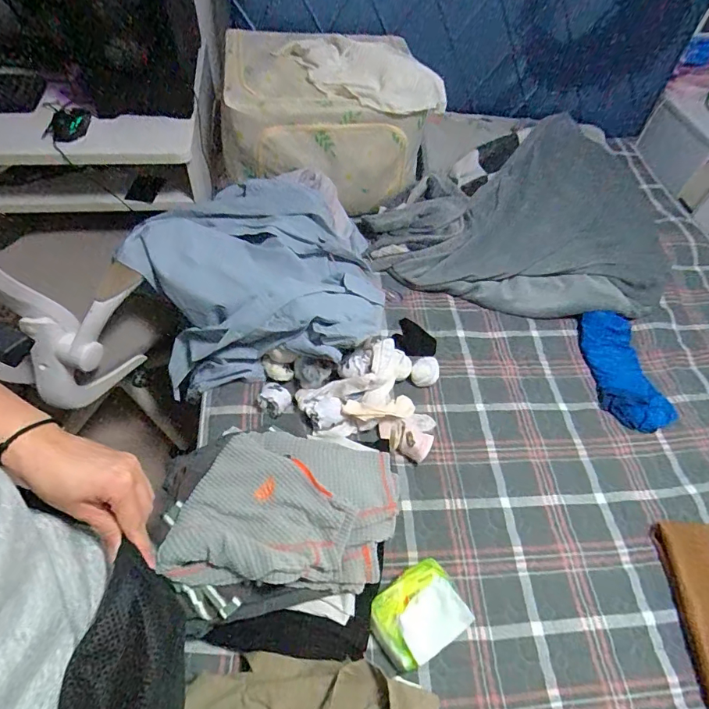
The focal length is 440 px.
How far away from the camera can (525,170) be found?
129.4 cm

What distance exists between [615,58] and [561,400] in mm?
1336

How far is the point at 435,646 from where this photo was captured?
0.638 metres

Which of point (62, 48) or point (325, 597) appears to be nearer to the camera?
point (325, 597)

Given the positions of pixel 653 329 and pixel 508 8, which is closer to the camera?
pixel 653 329

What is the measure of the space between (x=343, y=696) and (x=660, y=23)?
2.068 m

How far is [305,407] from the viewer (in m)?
0.855

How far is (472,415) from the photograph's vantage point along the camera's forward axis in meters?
0.929

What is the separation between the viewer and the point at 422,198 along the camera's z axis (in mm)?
1194

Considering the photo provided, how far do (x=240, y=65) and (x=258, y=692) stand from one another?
4.086 ft

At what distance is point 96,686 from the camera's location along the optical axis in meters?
0.312

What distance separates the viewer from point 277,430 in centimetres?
76.8

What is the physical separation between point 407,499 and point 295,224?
66.5 cm

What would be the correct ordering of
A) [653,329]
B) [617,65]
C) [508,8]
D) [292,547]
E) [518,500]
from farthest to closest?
[617,65] → [508,8] → [653,329] → [518,500] → [292,547]

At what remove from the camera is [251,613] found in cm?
62.8

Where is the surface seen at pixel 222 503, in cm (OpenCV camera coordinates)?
(-19.9, 22.4, 66.3)

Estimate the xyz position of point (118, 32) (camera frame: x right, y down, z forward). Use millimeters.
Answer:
(-524, -714, 976)

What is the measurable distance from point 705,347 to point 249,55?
134.8 centimetres

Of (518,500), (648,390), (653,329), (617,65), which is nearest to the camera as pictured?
(518,500)

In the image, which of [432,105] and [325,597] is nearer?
[325,597]

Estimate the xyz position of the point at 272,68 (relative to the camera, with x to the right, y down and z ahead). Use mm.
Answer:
(-203, -710, 1092)

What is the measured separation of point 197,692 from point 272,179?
1007 millimetres

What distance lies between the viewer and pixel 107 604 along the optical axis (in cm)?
34.4
